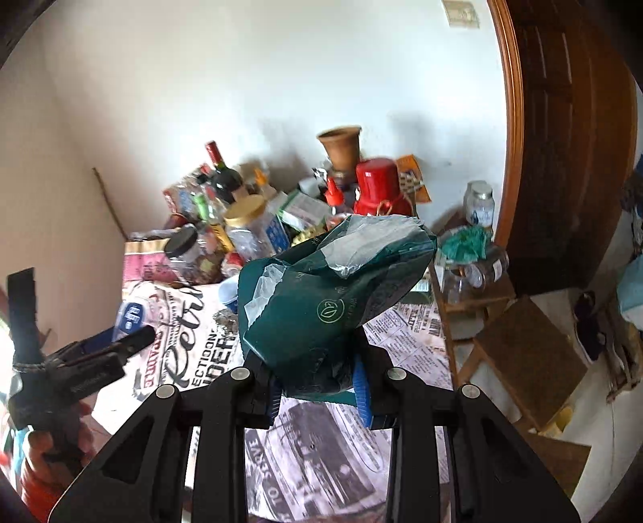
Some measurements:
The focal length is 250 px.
In this photo, of point (x=497, y=344) and point (x=176, y=148), the more distant one is point (x=176, y=148).
Comparing point (x=158, y=99) and point (x=355, y=349), the smaller distance from the camera belongs to point (x=355, y=349).
Between point (x=371, y=174) and point (x=435, y=452), the one that lies farther from the camera is point (x=371, y=174).
Judging by eye, point (x=521, y=279) is one hundred ten centimetres from the camera.
The real-world distance between point (x=521, y=279) and point (x=158, y=99) is approximately one hundred ninety-three centimetres.
